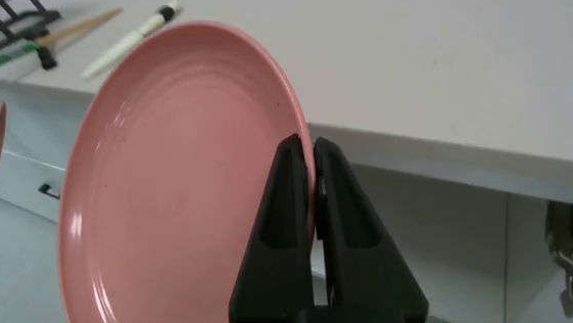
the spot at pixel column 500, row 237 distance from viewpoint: 0.506 m
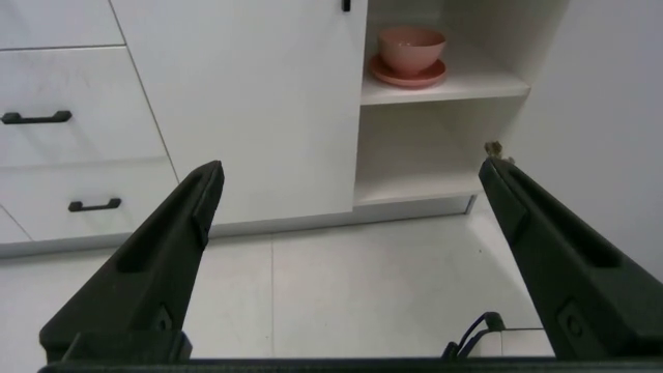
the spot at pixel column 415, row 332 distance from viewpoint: 0.729 m
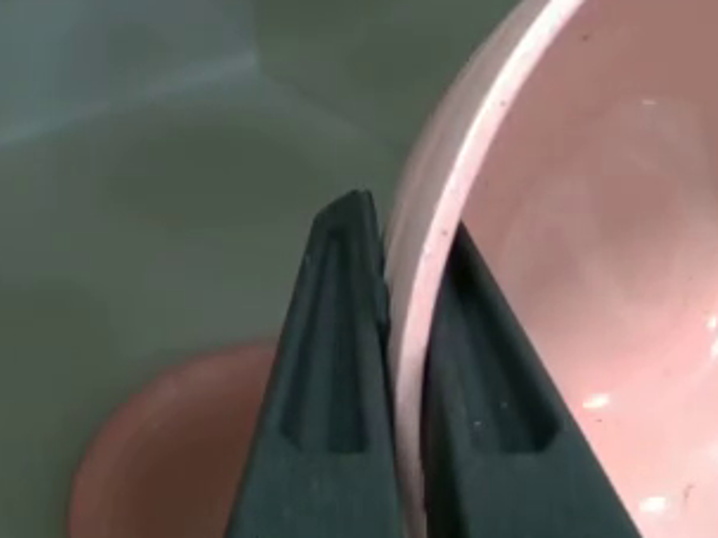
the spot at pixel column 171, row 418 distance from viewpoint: 0.348 m
